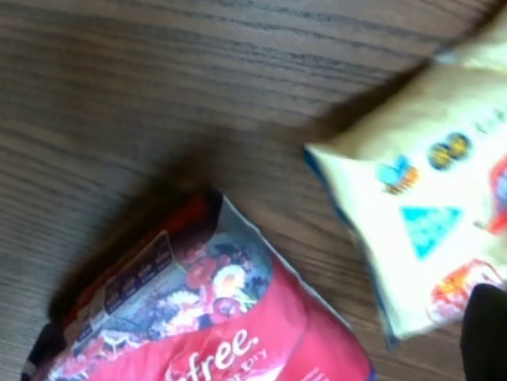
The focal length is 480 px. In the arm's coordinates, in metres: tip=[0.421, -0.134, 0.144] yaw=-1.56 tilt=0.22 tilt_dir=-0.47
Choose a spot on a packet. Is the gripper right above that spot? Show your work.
Packet: at (460, 209)
Going straight down, the gripper lands at: (179, 132)
Gap right in the image ~ 0.131 m
Gap up in the image ~ -0.029 m
Image right, in the arm's axes = (cos(yaw), sin(yaw)) = (cos(-1.56), sin(-1.56)) = (0.011, -1.000)
Image up, in the arm's axes = (-sin(yaw), cos(yaw)) = (1.000, 0.011)
Move = gap right * image right + gap up * image up = 0.131 * (0.011, -1.000) + (-0.029) * (1.000, 0.011) = (-0.028, -0.131) m
New position = tip + move = (0.421, -0.134) + (-0.028, -0.131) = (0.393, -0.265) m
Length of the move = sqrt((-0.028)**2 + (-0.131)**2) = 0.134 m
Lined up (within 0.02 m)? 0.134 >= 0.02, so no
